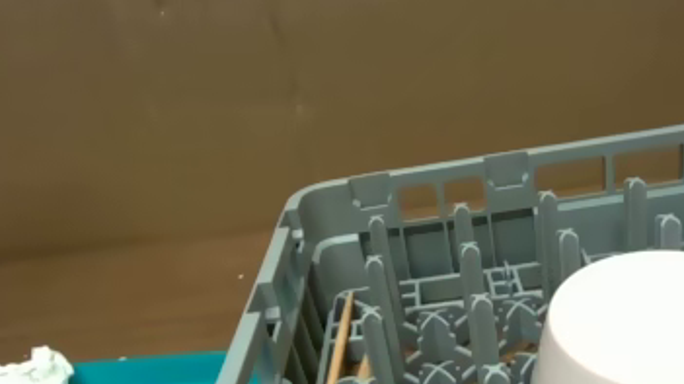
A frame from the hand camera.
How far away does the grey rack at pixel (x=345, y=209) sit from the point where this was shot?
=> about 17.4 inches
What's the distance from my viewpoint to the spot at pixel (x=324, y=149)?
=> about 24.3 inches
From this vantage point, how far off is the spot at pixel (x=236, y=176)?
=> about 25.3 inches
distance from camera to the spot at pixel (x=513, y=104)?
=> about 22.6 inches
